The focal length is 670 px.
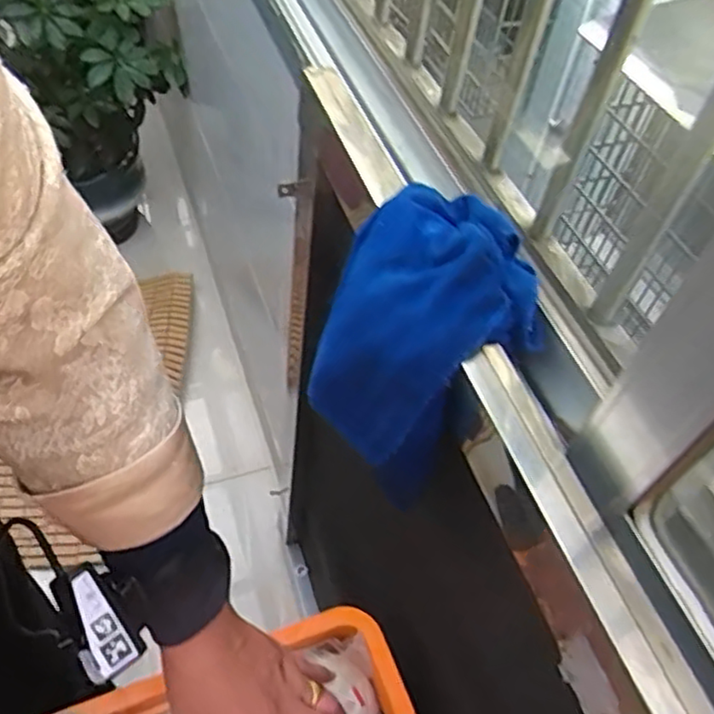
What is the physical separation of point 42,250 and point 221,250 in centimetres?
129.3

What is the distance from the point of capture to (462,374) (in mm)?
371

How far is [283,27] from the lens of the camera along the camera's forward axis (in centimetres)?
67.2

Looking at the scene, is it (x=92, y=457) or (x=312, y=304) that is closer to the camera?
(x=92, y=457)

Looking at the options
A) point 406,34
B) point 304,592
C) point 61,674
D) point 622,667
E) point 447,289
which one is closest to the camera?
point 622,667

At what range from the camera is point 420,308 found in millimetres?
375

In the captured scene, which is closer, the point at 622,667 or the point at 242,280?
the point at 622,667

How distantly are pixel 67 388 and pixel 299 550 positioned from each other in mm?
868

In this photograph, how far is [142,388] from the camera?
15.08 inches

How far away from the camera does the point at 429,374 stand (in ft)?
1.23

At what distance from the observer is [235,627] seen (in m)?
0.48

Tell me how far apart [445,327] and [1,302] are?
0.720ft

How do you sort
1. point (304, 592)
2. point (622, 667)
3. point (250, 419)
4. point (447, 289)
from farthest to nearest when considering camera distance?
1. point (250, 419)
2. point (304, 592)
3. point (447, 289)
4. point (622, 667)

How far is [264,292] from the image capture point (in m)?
1.51

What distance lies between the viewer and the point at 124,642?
1.346 feet

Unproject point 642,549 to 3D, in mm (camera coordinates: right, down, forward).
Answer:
(139, 94, 323)

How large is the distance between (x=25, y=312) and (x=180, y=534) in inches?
7.62

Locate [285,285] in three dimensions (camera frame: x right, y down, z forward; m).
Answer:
(-0.159, -0.157, 1.472)

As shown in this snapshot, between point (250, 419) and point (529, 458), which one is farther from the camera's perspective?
point (250, 419)

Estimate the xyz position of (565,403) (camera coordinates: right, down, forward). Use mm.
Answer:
(127, 28, 406)

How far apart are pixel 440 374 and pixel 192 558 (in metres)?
0.21

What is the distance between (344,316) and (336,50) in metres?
0.41

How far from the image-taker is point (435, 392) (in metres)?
0.38
